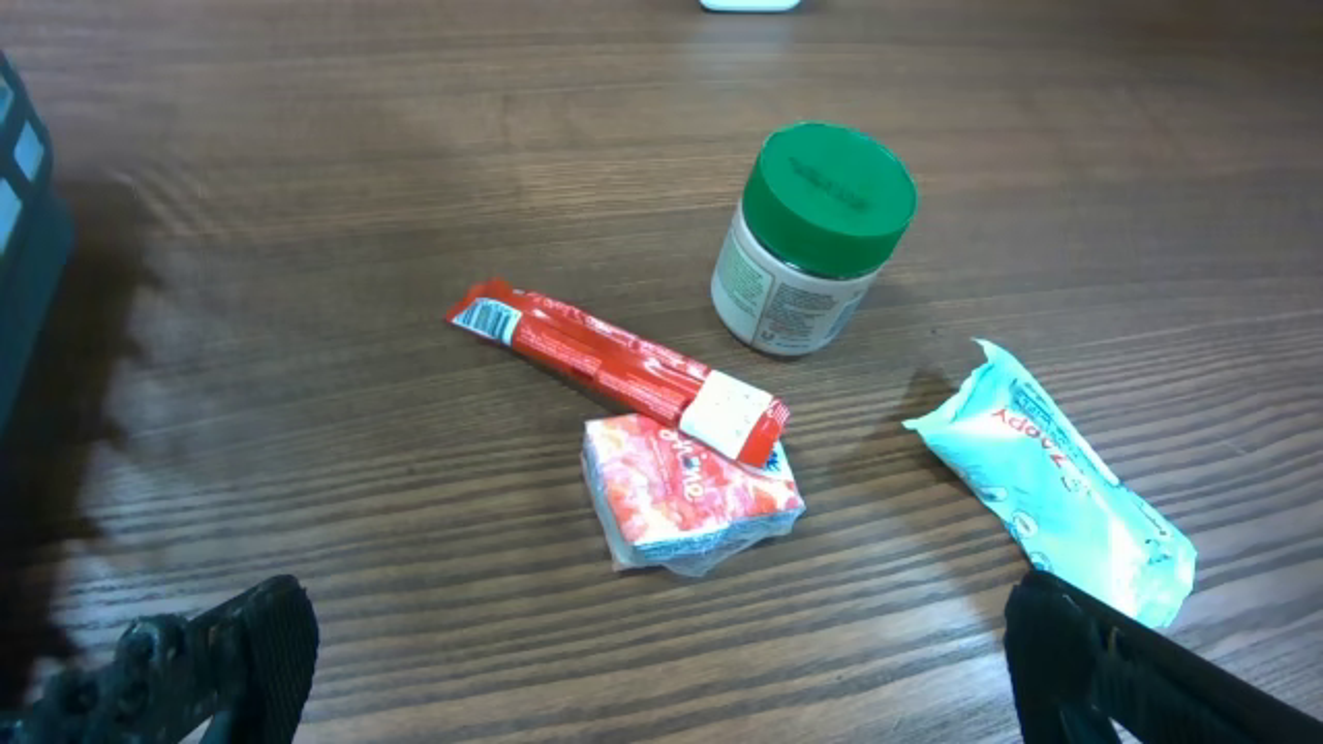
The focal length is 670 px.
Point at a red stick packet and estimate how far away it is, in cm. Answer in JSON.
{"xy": [623, 368], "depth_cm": 26.2}
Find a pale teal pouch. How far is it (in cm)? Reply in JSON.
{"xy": [1055, 486], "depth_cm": 26.9}
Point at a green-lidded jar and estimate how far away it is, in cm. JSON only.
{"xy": [811, 238], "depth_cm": 25.2}
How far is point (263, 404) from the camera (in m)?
0.26
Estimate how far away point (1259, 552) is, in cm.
30.5
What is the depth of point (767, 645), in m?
0.24
